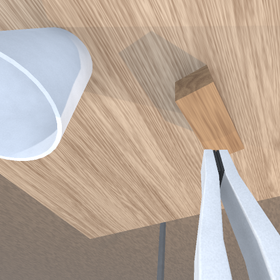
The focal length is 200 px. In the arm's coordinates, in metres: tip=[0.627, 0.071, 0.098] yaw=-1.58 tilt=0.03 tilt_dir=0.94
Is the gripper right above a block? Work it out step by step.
Block: pixel (207, 111)
Spot straight below the gripper: (203, 112)
Offset right in the image: about 0.004 m
Offset up in the image: about 0.001 m
Image right, in the arm's axes = (cos(yaw), sin(yaw)) = (cos(-1.58), sin(-1.58)) = (-0.009, -1.000)
Image up, in the arm's axes = (-sin(yaw), cos(yaw)) = (1.000, -0.009)
Move = offset right * image right + offset up * image up = 0.004 * (-0.009, -1.000) + 0.001 * (1.000, -0.009) = (0.001, -0.004) m
Target = tip + move = (0.627, 0.071) + (0.001, -0.004) = (0.628, 0.067) m
Length of the move = sqrt(0.001^2 + (-0.004)^2) = 0.004 m
Lined up (within 0.02 m)? 0.004 < 0.02, so yes
